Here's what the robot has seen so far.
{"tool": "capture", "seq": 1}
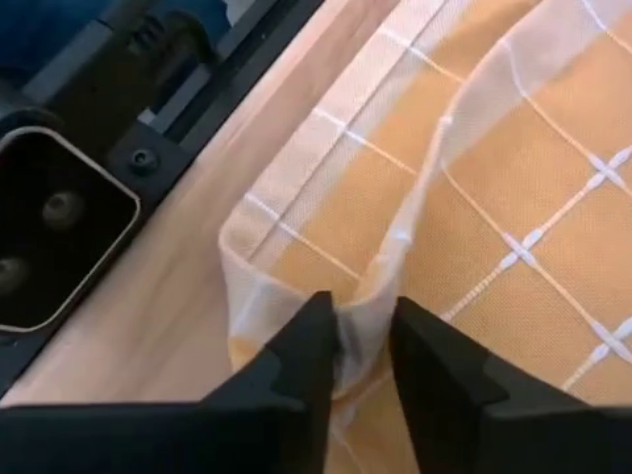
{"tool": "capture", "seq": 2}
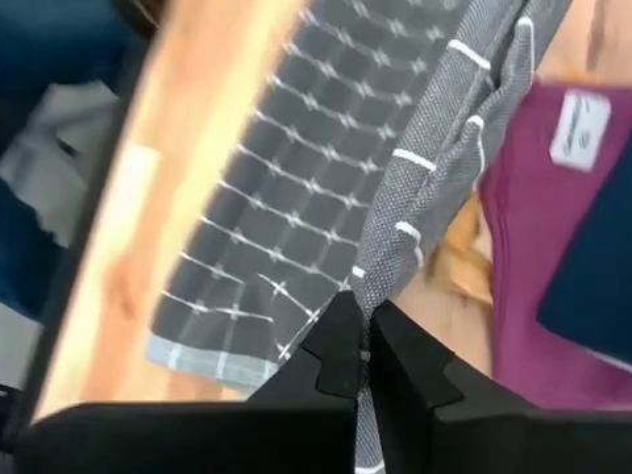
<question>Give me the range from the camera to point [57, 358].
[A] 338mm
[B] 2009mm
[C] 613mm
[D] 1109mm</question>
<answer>[A]</answer>
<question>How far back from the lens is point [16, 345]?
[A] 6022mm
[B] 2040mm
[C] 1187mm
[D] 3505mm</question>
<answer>[C]</answer>
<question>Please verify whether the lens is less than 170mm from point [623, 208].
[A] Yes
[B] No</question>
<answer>[B]</answer>
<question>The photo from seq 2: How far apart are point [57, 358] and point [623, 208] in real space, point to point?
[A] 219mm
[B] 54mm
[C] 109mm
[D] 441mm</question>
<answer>[D]</answer>
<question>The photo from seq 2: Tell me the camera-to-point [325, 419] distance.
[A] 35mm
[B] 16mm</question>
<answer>[A]</answer>
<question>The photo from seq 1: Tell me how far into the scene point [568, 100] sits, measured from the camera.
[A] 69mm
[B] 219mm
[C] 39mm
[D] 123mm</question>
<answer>[D]</answer>
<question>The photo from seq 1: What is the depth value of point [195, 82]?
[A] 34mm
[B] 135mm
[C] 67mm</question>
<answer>[B]</answer>
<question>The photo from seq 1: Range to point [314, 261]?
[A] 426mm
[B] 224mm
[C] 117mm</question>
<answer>[C]</answer>
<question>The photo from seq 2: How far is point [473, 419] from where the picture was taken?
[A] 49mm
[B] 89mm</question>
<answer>[A]</answer>
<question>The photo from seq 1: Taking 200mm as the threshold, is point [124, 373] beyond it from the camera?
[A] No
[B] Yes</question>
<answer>[A]</answer>
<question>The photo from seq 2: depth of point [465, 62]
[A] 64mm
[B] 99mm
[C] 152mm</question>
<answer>[B]</answer>
